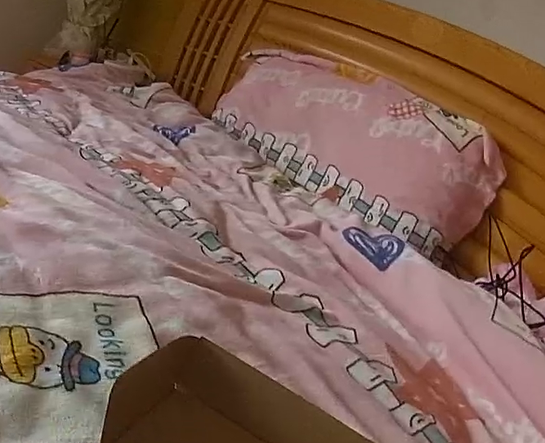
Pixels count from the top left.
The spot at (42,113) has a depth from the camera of 98.8 centimetres.
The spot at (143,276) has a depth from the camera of 47.7 centimetres.
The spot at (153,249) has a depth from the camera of 53.2 centimetres.
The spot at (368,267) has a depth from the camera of 74.2 centimetres.
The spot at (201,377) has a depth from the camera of 32.2 centimetres.
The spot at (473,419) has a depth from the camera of 52.3 centimetres.
